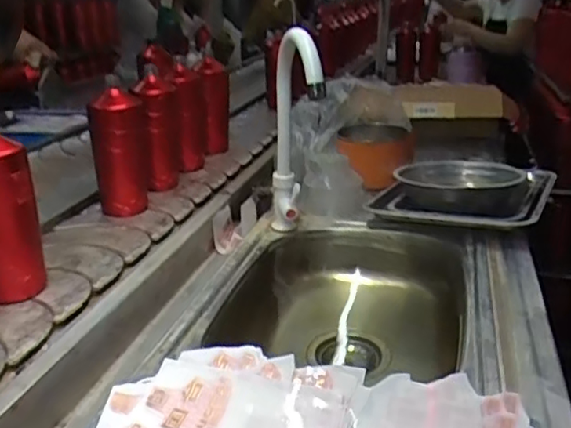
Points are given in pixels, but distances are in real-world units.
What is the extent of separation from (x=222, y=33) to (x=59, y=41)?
28.09 inches

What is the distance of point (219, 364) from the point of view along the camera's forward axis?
0.58m

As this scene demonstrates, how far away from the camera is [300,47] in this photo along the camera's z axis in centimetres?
76.0

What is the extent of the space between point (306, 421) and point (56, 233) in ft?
1.73

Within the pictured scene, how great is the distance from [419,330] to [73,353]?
485 mm

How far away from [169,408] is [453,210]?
559 millimetres

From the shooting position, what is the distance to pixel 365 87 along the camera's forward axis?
4.147ft

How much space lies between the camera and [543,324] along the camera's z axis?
0.68 m

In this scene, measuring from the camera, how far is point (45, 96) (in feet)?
5.89

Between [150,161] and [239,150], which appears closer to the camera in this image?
[150,161]

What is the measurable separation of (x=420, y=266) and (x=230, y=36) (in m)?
1.73

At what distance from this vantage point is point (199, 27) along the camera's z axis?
255.9 centimetres

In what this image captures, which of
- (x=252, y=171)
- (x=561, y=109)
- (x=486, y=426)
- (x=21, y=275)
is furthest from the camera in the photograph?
(x=561, y=109)

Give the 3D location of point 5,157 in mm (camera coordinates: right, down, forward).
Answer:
(-312, -63, 670)

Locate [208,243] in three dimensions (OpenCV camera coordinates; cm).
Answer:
(-12.5, 4.8, 97.1)

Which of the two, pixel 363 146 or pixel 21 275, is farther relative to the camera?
pixel 363 146

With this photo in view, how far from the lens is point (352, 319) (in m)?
0.82

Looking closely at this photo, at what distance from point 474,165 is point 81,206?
0.69m

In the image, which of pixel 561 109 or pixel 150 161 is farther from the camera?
pixel 561 109

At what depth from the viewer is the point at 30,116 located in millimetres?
1742

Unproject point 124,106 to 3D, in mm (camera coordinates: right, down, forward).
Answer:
(-251, -168, 932)

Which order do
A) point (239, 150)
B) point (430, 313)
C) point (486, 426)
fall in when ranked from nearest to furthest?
point (486, 426) < point (430, 313) < point (239, 150)

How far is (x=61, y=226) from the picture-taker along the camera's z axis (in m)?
0.92
